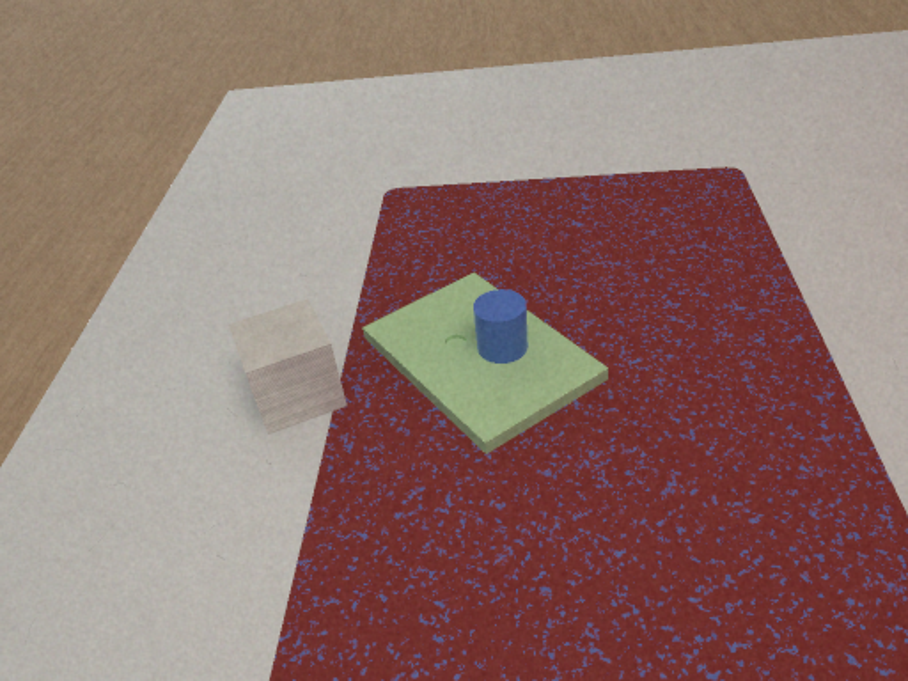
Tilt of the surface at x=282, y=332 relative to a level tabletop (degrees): 0
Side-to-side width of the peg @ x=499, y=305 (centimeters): 3.5
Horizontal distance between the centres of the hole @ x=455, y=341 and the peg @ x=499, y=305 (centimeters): 3.4
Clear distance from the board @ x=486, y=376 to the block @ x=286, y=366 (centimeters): 3.5
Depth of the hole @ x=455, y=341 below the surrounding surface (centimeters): 0.3
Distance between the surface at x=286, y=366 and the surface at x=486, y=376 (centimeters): 13.1
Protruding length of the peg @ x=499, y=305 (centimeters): 3.6
